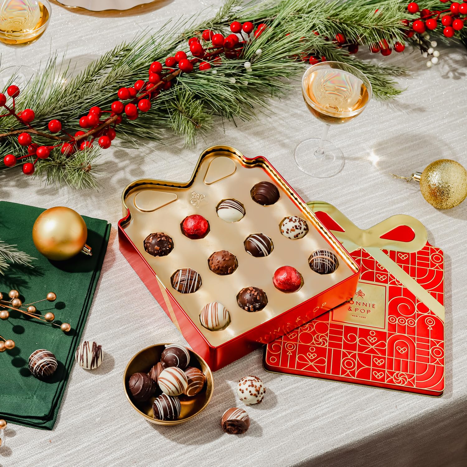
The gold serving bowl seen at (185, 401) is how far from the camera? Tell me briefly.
72.4 cm or so.
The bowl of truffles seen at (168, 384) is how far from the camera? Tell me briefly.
69.8 cm or so.
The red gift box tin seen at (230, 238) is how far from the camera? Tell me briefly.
80.7 cm or so.
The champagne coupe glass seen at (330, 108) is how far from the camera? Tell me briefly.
85.0 cm or so.
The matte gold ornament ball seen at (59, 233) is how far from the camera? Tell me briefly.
77.7 cm or so.
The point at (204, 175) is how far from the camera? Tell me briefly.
84.4 cm or so.
